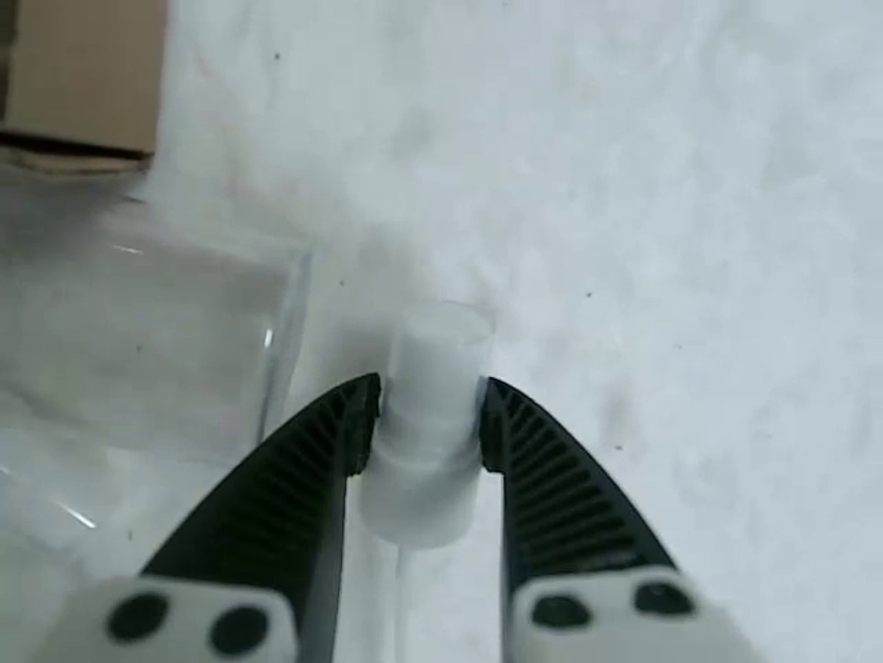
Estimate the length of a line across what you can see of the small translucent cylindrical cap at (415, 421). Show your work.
Physical size ≈ 2.0 cm
Edges: (381, 416), (475, 431)
Size in the image = sqrt((475 - 381)^2 + (431 - 416)^2) = 95 px
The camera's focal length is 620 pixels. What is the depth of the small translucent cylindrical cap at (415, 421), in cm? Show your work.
Depth = focal length * physical size / size in the image = 620 * 2.0 / 95 = 13.1 cm
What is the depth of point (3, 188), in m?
0.129
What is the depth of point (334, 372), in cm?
14.5
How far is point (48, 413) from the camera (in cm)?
13.7
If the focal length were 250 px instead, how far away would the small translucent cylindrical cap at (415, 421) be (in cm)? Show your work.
Depth = focal length * physical size / size in the image = 250 * 2.0 / 95 = 5.3 cm
